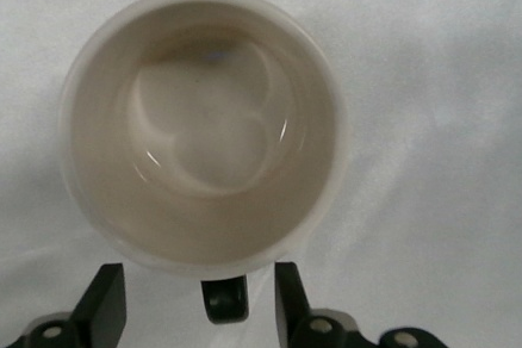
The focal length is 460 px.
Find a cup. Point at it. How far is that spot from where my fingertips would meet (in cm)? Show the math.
Where the fingertips would meet: pixel (199, 283), depth ≈ 16.4 cm
Cup: pixel (205, 140), depth ≈ 22.2 cm
Ahead = object depth − fingertip depth = 22.2 − 16.4 = 5.8 cm
Right of the fingertips ≈ -0.1 cm
Down from the fingertips ≈ -4.8 cm
Total distance = √(ahead² + right² + down²) = √(5.8² + (-0.1)² + (-4.8)²) = 7.5 cm
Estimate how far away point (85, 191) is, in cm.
15.5
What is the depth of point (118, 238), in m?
0.152
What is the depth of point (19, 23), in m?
0.226
